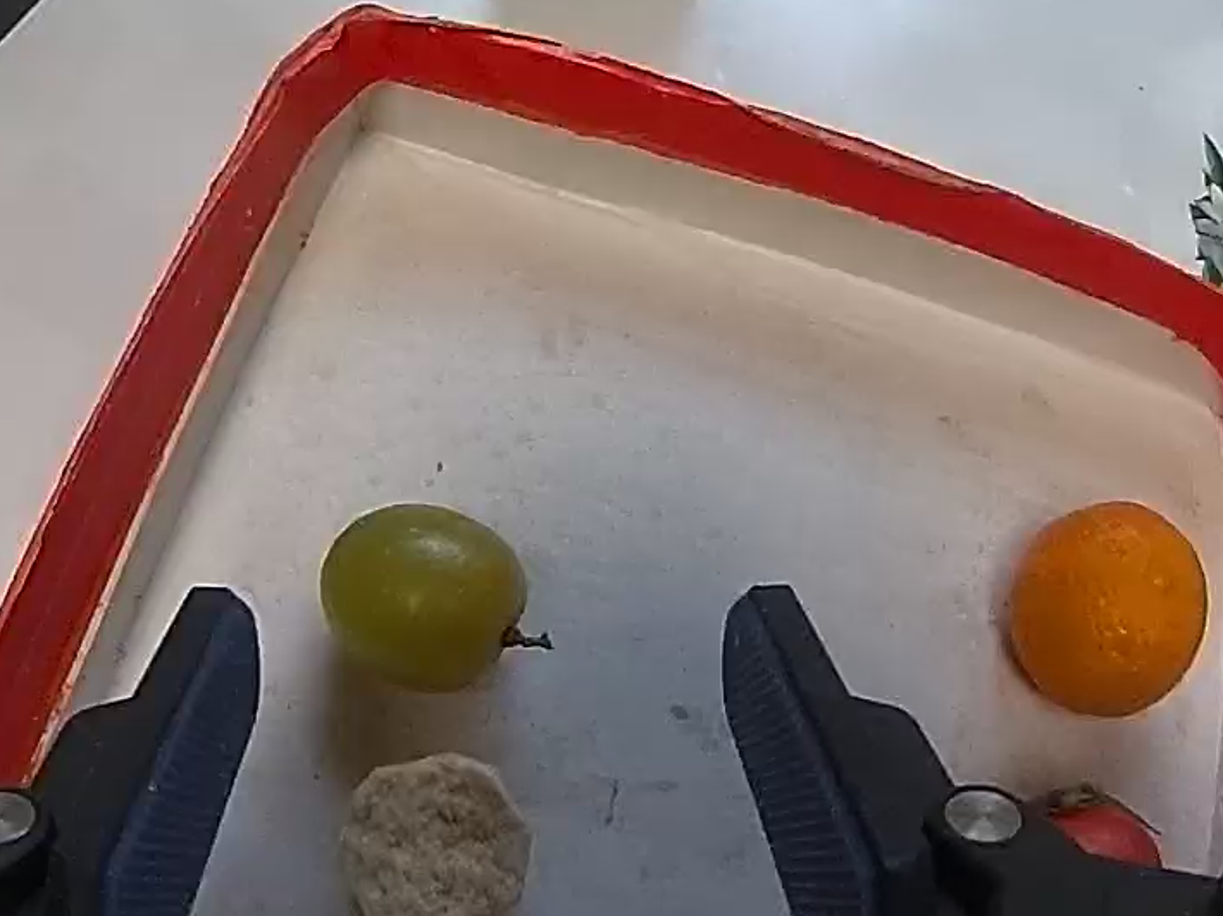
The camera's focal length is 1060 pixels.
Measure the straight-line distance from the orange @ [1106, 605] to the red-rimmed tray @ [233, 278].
14.6 cm

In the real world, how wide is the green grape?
2.7 cm

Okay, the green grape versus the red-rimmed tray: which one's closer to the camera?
The green grape

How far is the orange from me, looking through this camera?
13.9 cm

